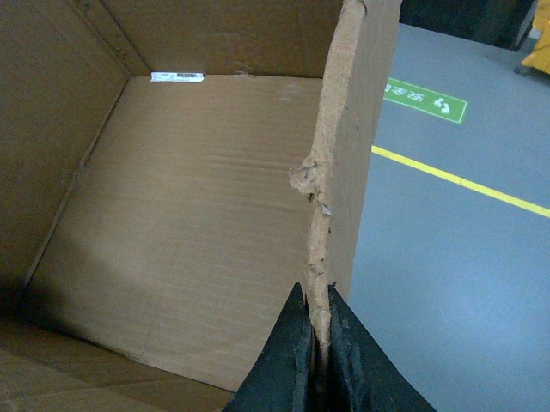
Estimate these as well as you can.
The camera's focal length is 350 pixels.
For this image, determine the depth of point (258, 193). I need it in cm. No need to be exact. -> The depth is 30 cm.
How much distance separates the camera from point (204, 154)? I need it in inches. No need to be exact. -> The camera is 13 in from point (204, 154).
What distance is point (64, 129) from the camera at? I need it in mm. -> It's 330 mm away.
